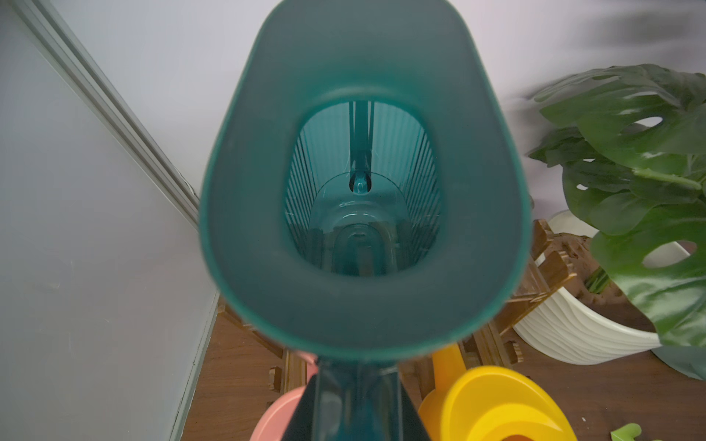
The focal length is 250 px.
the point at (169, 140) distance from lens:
0.418 m
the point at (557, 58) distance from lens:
0.310 m
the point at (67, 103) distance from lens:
0.304 m
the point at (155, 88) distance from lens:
0.354 m
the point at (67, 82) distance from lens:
0.303 m
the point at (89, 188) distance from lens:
0.329 m
